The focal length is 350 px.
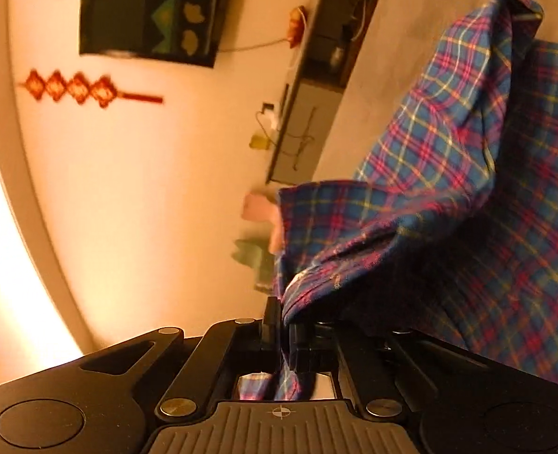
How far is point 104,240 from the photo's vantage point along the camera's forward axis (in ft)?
9.558

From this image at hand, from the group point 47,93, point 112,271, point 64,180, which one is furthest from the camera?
point 112,271

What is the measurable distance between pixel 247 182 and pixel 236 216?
0.347 metres

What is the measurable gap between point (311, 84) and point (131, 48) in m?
1.025

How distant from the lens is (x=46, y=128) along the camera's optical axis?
81.86 inches

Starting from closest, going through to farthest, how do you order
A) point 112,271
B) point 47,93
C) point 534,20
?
point 534,20, point 47,93, point 112,271

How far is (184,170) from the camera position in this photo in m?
2.413

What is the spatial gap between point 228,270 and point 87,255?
142.4 cm

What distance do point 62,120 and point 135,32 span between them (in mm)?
962

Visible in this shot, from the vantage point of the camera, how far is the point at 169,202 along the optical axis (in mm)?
2631

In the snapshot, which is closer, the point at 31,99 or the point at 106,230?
the point at 31,99

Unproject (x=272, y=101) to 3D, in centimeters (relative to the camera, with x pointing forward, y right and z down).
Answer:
(203.0, -3.9, -76.2)

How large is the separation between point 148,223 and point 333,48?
201.6 cm

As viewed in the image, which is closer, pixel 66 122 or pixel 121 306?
pixel 66 122

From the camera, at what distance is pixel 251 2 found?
5.188ft

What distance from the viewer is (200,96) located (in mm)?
2004

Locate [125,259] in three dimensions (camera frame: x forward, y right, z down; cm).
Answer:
(310.3, -146.9, 30.0)

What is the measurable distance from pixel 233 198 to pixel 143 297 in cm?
180.7

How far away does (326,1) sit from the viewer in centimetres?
145.8

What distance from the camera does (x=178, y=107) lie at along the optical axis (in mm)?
2053

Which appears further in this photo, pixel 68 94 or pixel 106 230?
pixel 106 230

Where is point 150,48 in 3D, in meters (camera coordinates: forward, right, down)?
(1.639, -0.706, -0.975)

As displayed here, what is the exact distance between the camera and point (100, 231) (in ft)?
9.273
